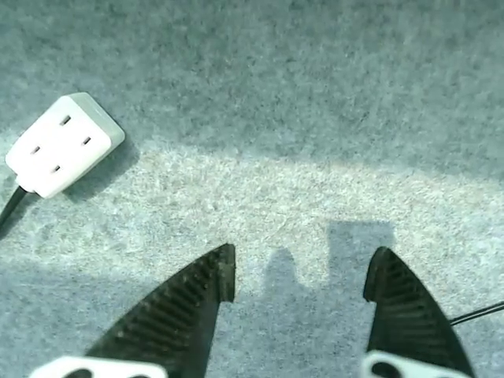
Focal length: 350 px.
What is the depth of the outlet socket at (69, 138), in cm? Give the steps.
Real size ~ 5.7 cm
Edges: (19, 184), (102, 109)
Size in the image = sqrt((102 - 19)**2 + (184 - 109)**2) = 112 px
Distance from the camera = focal length * real size / size in the image = 350 * 5.7 / 112 = 17.8 cm
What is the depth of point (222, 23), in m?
0.17
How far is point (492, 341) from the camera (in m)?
0.23
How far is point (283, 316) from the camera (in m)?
0.22
